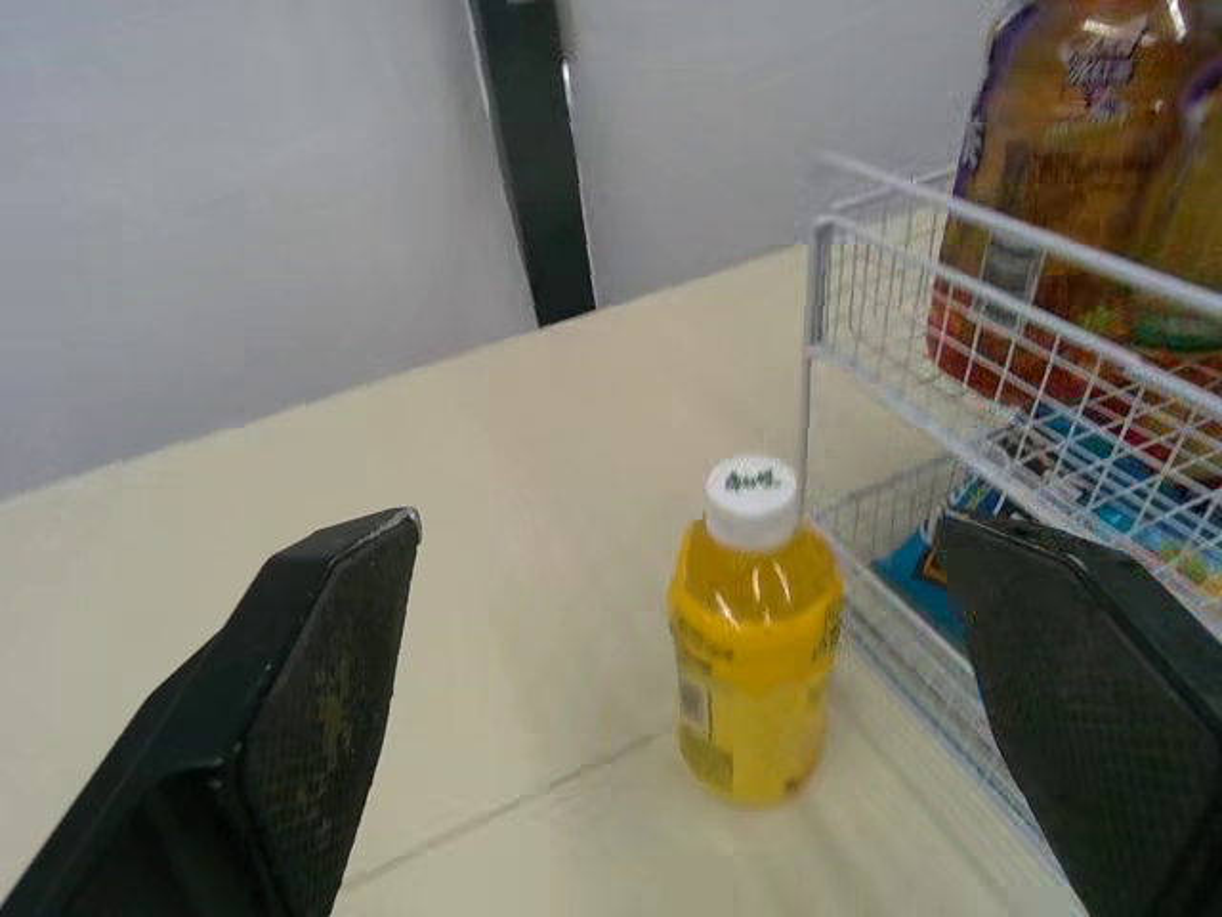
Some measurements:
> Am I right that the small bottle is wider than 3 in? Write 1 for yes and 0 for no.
0
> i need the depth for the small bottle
9.5 in
